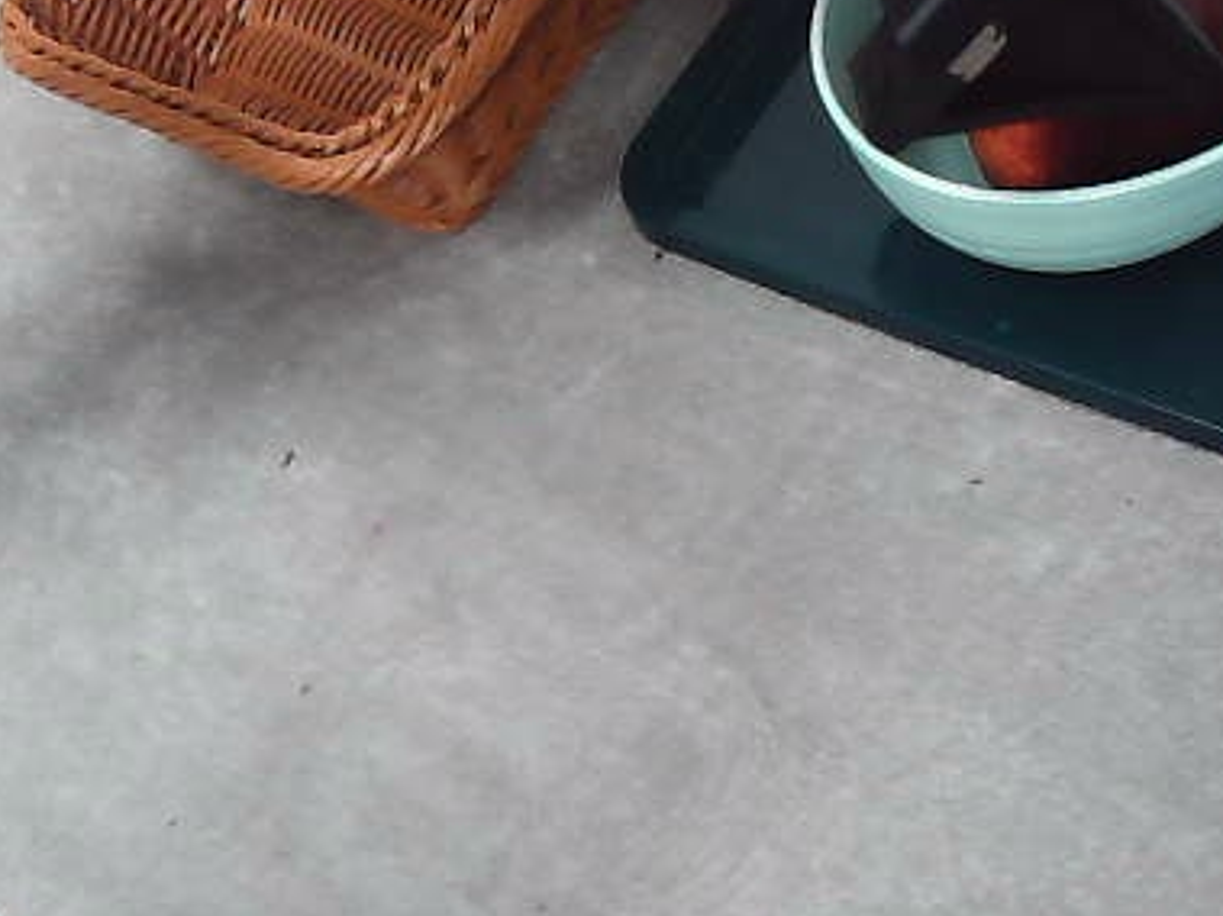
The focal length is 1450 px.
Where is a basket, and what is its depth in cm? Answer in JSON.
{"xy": [214, 24], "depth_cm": 50.1}
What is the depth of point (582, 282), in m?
0.414
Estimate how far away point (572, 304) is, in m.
0.412
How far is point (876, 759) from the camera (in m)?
0.325
